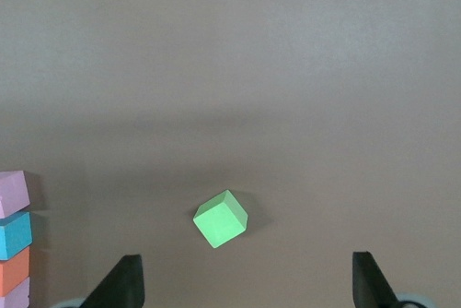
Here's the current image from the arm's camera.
Input: If we only count the gripper's forward direction, how far is the green block at pixel (220, 219) from the fingertips? Report lengths in centimetres.
Output: 38 centimetres
Input: To grab the green block at pixel (220, 219), do I steer left or right?
Output: left
